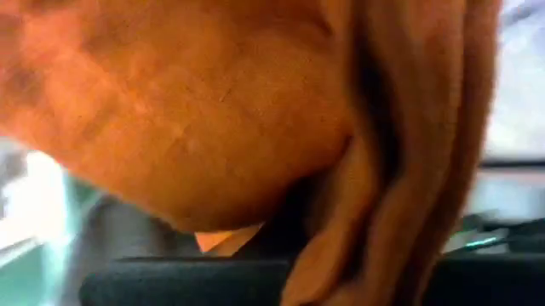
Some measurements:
From this vantage point, how far off is the point at (475,270)? (in cm) Leave out the unit.
3.5
is the point at (141,288) closer than 7 centimetres to the camera
True or false?
True
The point at (118,290): less than 1.8 centimetres from camera? True or false?
False
From the camera, how far is the point at (226,275)? (in cm) Leave out the unit.
3.5
